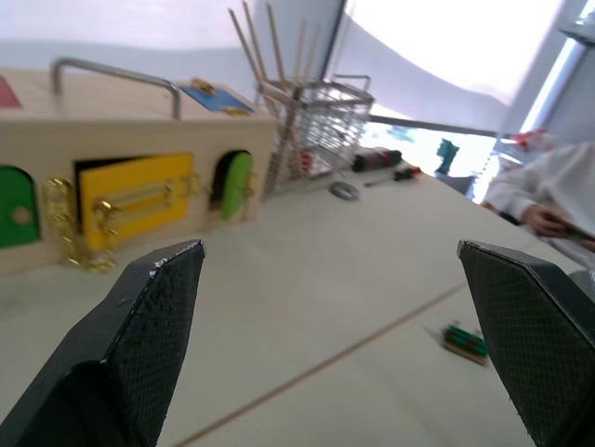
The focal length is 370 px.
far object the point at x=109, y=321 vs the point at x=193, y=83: the point at x=193, y=83
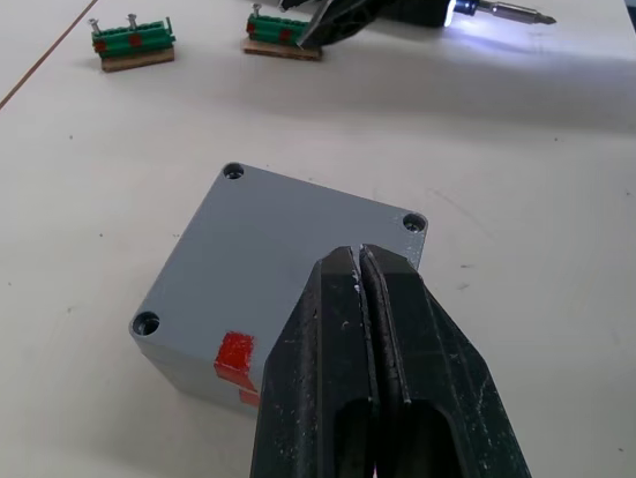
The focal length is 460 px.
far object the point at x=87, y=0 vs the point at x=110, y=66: the point at x=87, y=0
